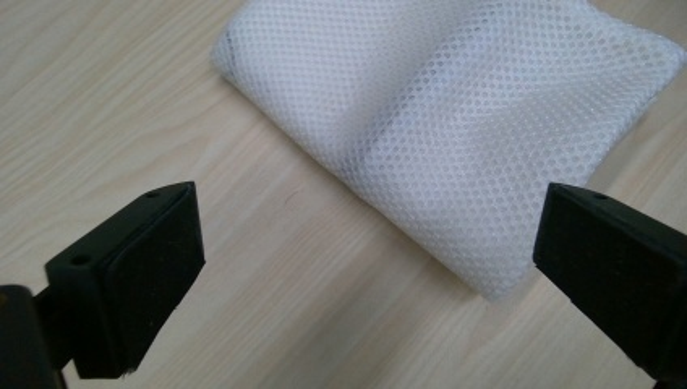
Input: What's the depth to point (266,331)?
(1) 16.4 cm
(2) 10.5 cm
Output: 1
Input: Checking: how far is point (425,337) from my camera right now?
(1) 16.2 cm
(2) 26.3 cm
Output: 1
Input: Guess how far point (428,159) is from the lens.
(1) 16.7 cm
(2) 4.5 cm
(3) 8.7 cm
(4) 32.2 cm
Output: 1
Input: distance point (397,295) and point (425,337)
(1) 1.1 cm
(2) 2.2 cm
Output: 2
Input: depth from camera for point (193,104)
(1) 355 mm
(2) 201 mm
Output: 2
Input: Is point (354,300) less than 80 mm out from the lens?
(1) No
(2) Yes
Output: 1
